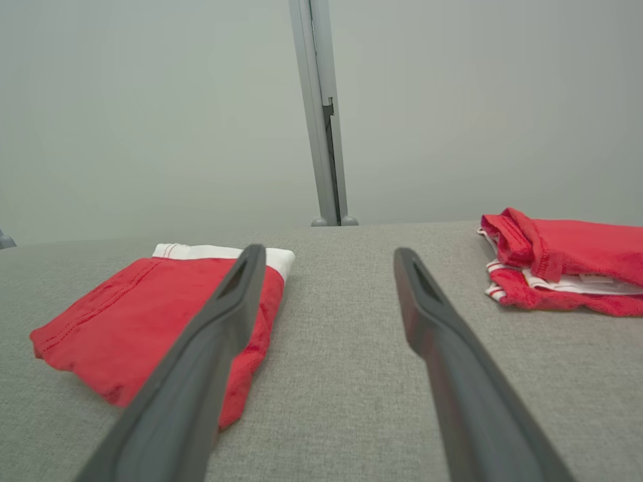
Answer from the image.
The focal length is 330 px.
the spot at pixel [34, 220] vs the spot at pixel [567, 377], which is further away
The spot at pixel [34, 220].
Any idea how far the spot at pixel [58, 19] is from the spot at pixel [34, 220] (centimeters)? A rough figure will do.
Roughly 56 centimeters.
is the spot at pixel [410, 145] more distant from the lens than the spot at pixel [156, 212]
No.
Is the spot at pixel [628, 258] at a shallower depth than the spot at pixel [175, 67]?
Yes.
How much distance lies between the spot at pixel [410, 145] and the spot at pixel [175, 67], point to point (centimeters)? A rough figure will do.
Roughly 50 centimeters.
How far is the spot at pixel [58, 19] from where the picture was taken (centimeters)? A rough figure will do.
Roughly 65 centimeters.
